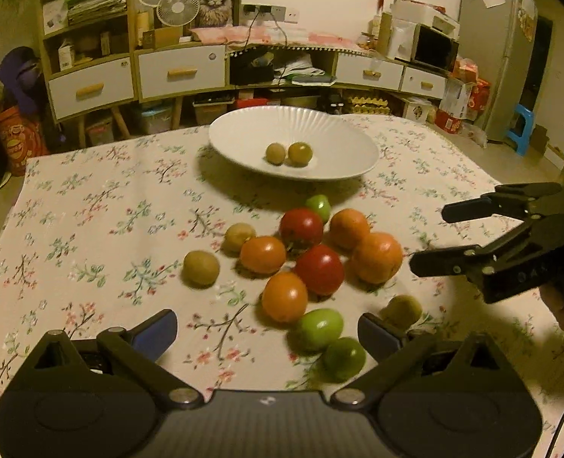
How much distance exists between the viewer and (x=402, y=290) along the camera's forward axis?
225 millimetres

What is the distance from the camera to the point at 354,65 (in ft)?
4.092

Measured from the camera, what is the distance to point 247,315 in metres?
0.195

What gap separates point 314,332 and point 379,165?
0.954ft

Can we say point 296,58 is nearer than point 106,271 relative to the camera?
No

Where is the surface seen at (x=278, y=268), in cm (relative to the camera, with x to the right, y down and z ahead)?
(-0.2, 3.1, 22.0)

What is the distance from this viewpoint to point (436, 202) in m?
0.326

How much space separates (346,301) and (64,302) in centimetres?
23.2

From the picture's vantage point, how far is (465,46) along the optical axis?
1.358m

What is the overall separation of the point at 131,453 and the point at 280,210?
258mm

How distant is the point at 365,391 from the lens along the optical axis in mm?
59

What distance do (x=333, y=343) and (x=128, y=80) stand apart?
1.185m

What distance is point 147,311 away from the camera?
0.185 metres

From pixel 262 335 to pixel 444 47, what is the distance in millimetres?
1957

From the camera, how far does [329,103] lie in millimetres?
1330

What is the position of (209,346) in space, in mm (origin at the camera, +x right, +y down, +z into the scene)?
(-48, 79, 173)

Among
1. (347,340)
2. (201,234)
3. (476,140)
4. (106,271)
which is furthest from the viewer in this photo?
(476,140)

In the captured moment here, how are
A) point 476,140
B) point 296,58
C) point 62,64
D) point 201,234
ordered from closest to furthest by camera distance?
point 201,234 → point 62,64 → point 296,58 → point 476,140

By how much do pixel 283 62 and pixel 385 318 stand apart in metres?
1.300

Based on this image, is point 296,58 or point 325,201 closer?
point 325,201

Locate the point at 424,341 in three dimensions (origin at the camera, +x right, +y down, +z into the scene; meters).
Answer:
(0.049, 0.037, 0.081)

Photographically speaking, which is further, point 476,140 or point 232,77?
point 476,140

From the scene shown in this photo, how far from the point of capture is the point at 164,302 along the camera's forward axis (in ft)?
0.631
